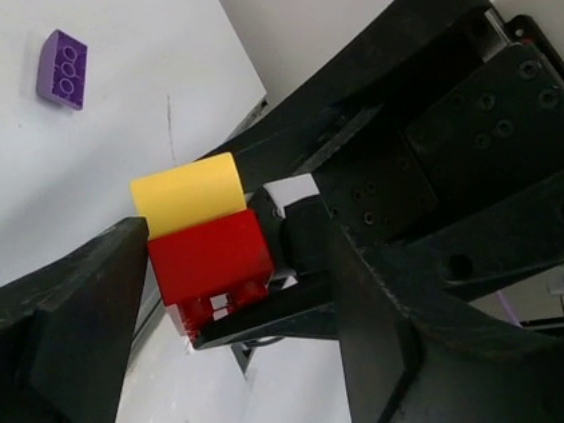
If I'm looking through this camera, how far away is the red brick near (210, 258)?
About 0.144 metres.

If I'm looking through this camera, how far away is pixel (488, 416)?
About 0.056 metres.

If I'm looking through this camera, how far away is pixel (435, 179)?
About 0.179 metres.

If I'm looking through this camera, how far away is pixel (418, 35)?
About 0.157 metres.

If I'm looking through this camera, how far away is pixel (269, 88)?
About 0.808 metres.

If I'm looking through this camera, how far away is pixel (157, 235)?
About 0.148 metres.

